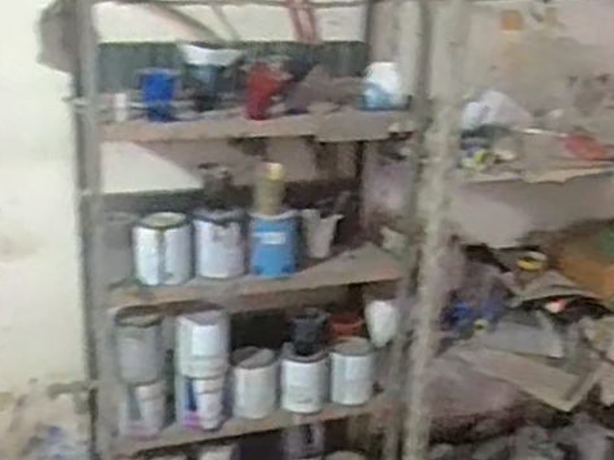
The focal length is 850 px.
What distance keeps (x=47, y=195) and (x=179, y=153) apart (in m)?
0.382

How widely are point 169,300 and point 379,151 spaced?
2.519 ft

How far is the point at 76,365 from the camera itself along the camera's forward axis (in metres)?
2.122

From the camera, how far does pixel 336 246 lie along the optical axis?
6.750 feet

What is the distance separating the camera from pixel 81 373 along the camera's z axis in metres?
2.124

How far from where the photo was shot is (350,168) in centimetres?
206.8

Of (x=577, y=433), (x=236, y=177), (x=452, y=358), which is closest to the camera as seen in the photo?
(x=236, y=177)

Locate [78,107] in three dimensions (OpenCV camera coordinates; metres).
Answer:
(-0.495, -0.265, 1.816)

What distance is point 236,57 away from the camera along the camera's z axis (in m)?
1.844

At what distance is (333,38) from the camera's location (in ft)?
6.849

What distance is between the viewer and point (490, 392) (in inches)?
90.03

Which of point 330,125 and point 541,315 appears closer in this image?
point 330,125

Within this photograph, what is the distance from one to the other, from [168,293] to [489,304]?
2.669 feet

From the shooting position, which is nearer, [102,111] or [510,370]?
[102,111]

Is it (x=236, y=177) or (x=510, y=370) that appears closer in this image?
(x=236, y=177)

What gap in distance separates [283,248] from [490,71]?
2.056 ft

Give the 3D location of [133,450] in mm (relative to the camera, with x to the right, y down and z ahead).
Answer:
(-389, 495, 1879)

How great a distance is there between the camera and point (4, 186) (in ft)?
6.372

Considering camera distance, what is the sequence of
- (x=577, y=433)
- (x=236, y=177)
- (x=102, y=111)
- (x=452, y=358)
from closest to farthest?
1. (x=102, y=111)
2. (x=236, y=177)
3. (x=452, y=358)
4. (x=577, y=433)

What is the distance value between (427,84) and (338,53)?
0.822ft

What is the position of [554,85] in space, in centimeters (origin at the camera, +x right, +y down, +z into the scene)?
(58.7, -34.4, 204.4)

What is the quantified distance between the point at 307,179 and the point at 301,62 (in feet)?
0.977

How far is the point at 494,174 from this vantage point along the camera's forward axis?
1865 millimetres
